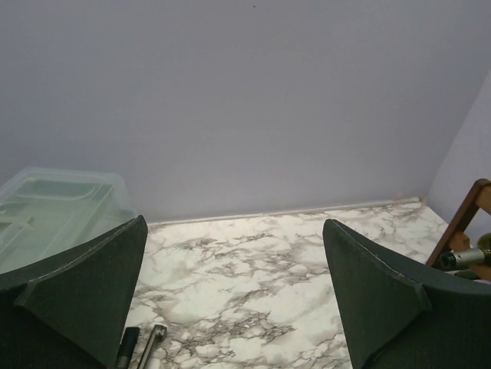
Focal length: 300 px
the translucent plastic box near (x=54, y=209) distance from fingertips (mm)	447
